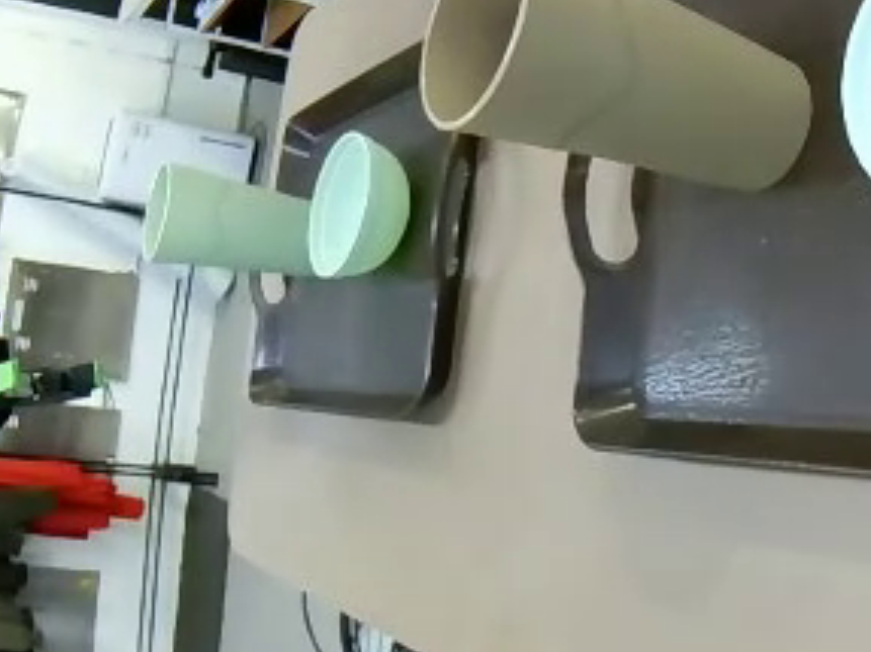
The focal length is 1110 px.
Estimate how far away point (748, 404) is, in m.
0.504
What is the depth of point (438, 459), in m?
0.761
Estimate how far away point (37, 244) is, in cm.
400.3
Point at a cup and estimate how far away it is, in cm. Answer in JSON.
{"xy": [547, 53], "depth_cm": 39.1}
